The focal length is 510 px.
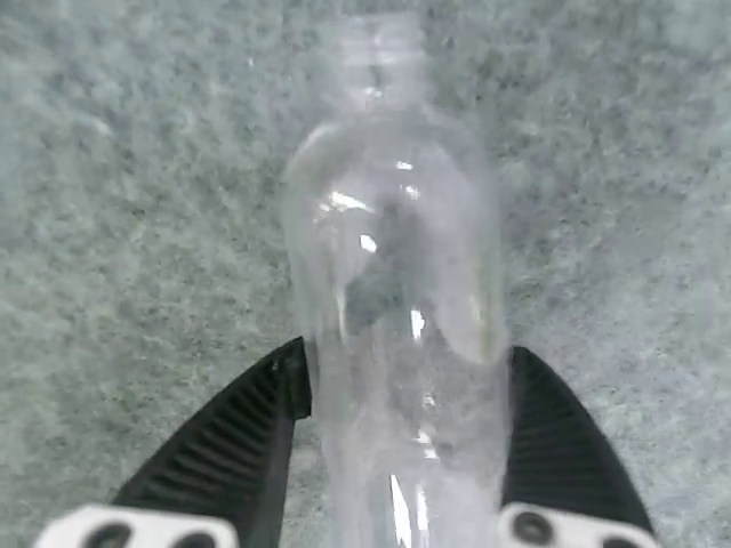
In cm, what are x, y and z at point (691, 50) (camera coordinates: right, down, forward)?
(7.1, -5.0, 11.6)

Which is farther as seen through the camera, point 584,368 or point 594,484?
point 584,368

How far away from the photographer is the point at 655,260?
13.2 cm

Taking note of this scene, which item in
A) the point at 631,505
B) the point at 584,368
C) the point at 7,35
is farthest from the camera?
the point at 584,368

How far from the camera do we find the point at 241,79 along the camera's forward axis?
0.111m

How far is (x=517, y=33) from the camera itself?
112 millimetres

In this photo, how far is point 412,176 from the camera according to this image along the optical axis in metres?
0.114

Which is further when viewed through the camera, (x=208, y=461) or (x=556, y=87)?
(x=556, y=87)

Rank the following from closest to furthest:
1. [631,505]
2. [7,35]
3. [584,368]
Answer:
[631,505], [7,35], [584,368]

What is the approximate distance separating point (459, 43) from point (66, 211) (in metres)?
0.096

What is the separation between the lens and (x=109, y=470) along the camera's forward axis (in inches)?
5.54

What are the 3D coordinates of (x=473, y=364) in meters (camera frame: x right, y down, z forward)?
(0.025, 0.023, 0.132)

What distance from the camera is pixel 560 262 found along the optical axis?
0.130m

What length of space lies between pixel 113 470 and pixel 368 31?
13.0cm

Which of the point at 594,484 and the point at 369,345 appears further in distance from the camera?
the point at 369,345

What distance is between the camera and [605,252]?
0.130 m

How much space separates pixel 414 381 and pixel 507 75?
3.00 inches

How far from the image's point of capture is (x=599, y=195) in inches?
4.94

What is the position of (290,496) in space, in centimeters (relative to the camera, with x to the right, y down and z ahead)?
(-2.4, 6.2, 14.5)

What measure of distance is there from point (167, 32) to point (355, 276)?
65 millimetres

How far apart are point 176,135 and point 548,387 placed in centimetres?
9.8

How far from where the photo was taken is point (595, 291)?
5.27 inches

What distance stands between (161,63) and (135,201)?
31 millimetres
